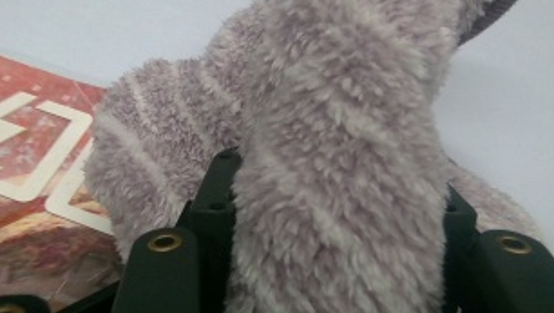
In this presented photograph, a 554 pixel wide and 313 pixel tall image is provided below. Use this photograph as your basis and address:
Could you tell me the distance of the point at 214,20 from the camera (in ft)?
0.643

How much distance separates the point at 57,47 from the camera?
0.180 m

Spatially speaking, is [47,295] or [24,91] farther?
[24,91]

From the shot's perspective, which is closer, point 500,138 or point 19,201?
point 19,201

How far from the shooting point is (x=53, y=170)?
13.6 centimetres

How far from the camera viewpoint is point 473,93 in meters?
0.182

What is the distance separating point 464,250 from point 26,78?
167 mm

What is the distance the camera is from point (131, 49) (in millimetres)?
182

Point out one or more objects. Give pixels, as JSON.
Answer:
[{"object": "fluffy grey sock", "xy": [335, 131]}]

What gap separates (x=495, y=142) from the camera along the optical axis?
0.551 feet

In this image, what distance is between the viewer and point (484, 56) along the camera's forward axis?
0.641ft

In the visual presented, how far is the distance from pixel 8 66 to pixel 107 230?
0.088 m

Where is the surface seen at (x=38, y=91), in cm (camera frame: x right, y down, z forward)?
(-9.3, -2.5, 15.5)

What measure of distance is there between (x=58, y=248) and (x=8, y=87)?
0.244 feet

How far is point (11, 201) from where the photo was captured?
129 mm

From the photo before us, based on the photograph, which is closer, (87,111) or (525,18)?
(87,111)

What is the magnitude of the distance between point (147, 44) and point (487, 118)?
15.9cm

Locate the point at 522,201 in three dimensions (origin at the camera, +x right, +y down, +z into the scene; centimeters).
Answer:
(9.7, 1.8, 15.3)
